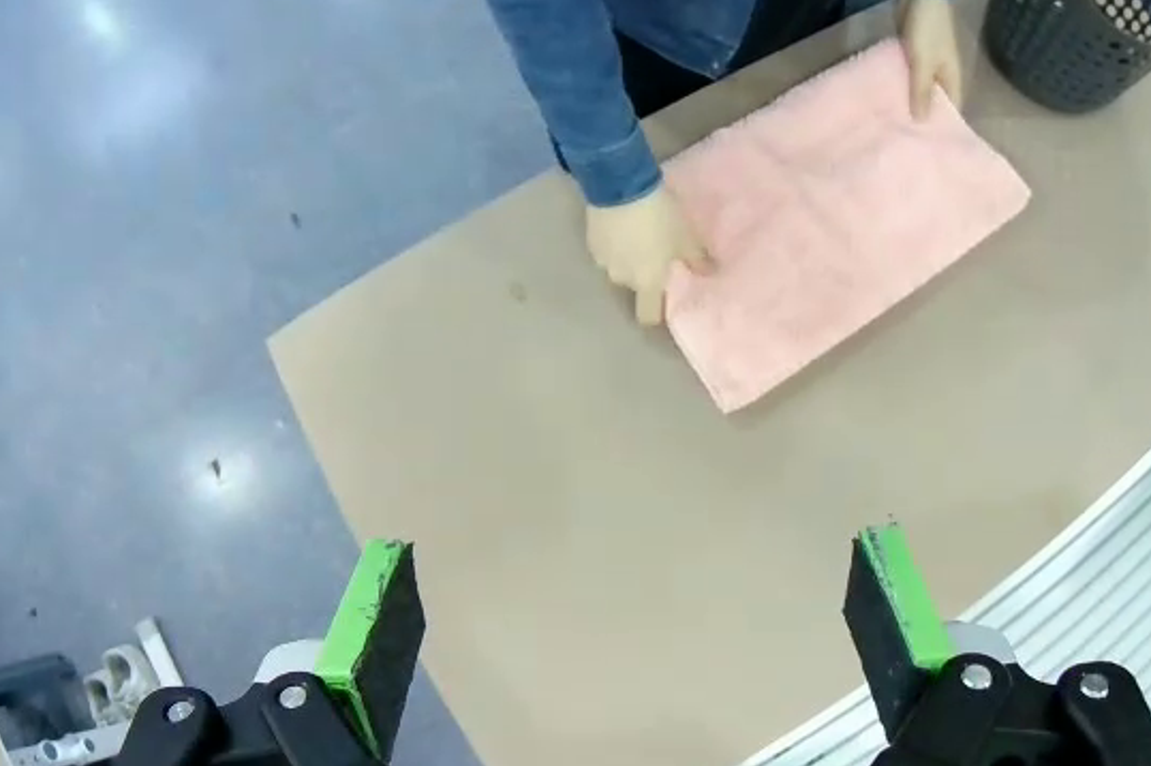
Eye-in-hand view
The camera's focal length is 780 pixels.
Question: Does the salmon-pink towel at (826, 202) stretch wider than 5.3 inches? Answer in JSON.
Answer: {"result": true}

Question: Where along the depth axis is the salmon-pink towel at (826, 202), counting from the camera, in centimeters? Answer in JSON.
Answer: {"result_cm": 74.9}

